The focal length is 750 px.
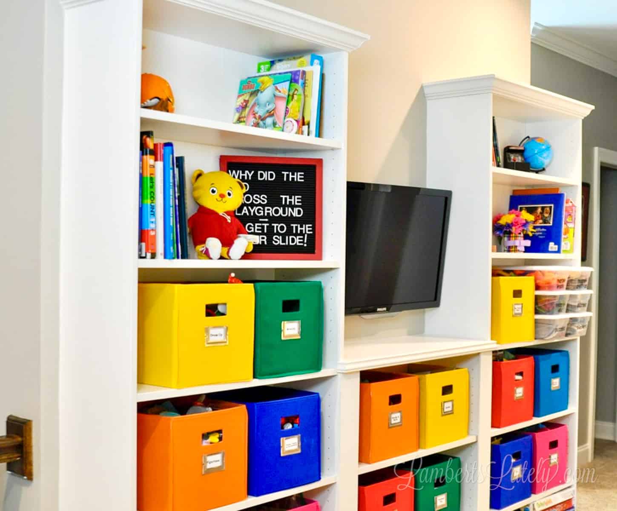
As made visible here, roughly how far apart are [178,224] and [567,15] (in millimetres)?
3505

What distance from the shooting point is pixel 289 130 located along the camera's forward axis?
2371 mm

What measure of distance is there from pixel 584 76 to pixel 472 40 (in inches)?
85.7

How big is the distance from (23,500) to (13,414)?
233mm

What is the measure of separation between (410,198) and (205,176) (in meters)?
1.08

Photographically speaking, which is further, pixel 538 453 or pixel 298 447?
pixel 538 453

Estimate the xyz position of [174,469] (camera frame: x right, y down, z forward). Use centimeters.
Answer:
(-35, 55, 196)

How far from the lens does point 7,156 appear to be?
6.74 feet

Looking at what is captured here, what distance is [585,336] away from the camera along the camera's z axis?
529 centimetres

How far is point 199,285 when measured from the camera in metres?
2.05

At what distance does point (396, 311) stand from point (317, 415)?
81cm

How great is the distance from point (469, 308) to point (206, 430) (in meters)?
1.51

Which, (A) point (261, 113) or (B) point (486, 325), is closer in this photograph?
(A) point (261, 113)

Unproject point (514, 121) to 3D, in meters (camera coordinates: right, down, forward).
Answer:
(1.03, -0.67, 3.76)

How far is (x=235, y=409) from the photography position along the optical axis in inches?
83.7

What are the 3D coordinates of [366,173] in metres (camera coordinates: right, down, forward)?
(0.23, -0.33, 3.04)

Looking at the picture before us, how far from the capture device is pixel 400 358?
265 centimetres

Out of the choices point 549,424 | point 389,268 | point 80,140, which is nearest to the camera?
point 80,140

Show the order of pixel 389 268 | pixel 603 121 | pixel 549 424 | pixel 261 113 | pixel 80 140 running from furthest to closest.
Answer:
1. pixel 603 121
2. pixel 549 424
3. pixel 389 268
4. pixel 261 113
5. pixel 80 140

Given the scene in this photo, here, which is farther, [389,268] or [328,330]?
[389,268]

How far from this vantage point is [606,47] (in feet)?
17.3

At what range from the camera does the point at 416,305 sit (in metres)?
3.16

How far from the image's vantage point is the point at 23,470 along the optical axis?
2049 millimetres
